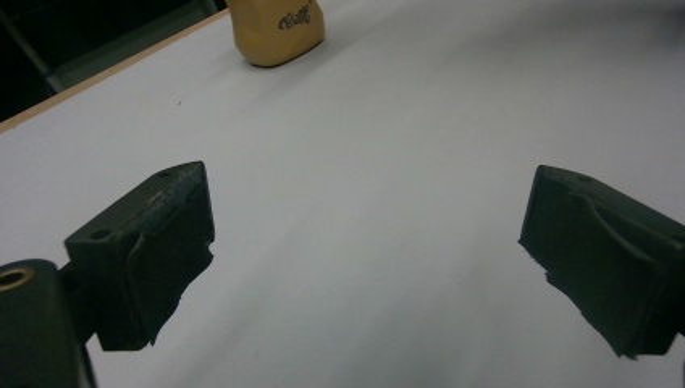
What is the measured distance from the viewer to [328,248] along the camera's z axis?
16.3cm

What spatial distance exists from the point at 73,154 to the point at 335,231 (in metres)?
0.24

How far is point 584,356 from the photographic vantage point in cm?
11.3

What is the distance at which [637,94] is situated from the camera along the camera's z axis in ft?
0.67

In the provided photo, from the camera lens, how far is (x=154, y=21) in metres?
1.56

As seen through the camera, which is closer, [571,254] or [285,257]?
[571,254]

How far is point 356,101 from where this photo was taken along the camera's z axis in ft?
0.82

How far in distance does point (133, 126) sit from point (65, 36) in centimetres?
147.9

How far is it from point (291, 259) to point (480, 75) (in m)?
0.19

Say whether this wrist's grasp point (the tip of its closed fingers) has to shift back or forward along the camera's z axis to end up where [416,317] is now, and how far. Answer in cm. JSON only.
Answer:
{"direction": "forward", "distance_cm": 2.0}

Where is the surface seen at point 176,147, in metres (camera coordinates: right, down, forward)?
(-0.117, -0.032, 0.250)

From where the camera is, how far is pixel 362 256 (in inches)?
6.16

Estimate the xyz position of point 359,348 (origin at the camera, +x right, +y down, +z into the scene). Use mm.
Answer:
(7, 57, 128)

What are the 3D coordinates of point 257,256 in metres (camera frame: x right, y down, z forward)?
(-0.040, 0.030, 0.167)

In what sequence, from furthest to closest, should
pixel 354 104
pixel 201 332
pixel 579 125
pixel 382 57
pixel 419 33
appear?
pixel 419 33, pixel 382 57, pixel 354 104, pixel 579 125, pixel 201 332

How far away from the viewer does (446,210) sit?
167 mm

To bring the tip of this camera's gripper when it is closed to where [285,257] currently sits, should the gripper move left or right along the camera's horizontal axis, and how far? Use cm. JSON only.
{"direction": "left", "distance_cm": 3.7}

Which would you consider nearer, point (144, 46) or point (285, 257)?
point (285, 257)

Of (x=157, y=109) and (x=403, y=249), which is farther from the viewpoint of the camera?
(x=157, y=109)

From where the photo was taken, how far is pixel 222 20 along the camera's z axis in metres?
0.45

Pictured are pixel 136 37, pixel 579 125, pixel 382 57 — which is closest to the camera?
pixel 579 125

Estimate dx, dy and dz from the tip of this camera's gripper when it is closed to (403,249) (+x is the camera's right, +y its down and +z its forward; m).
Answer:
(0.017, 0.018, 0.043)

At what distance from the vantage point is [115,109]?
317mm

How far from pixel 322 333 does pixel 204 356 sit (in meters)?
0.05

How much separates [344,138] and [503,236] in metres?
0.11

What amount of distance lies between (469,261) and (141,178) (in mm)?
208

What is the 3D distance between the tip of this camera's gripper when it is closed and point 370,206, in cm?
6.5
